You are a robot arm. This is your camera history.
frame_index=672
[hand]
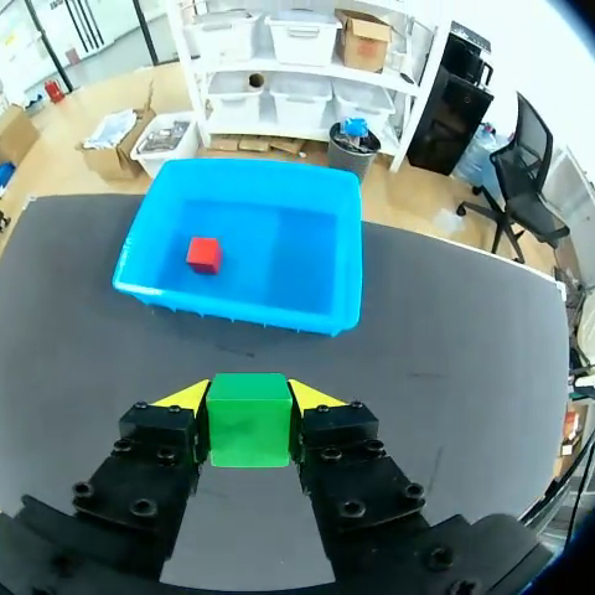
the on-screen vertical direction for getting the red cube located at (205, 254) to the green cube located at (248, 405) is down
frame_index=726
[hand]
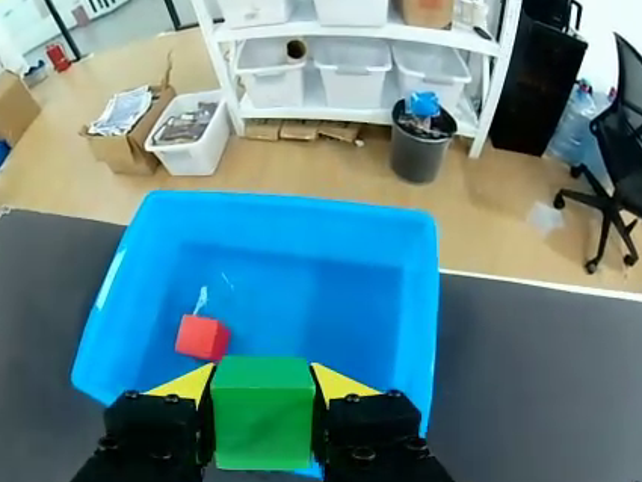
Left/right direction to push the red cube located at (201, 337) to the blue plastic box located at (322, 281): right.
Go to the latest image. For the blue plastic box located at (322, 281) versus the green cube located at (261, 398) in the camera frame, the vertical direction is up.
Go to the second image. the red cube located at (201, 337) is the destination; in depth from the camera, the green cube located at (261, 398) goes farther
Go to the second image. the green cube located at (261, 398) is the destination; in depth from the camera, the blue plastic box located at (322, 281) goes closer
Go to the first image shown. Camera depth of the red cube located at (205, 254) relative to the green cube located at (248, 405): farther.
